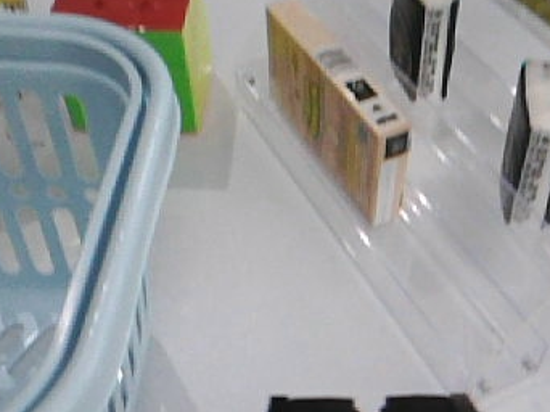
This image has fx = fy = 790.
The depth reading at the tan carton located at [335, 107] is 19.7 inches.
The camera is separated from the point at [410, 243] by 20.2 inches.
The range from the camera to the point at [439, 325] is 18.4 inches.
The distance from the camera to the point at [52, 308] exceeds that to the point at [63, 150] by 3.0 inches.
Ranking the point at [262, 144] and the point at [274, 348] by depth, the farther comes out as the point at [262, 144].
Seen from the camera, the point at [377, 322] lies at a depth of 18.6 inches.
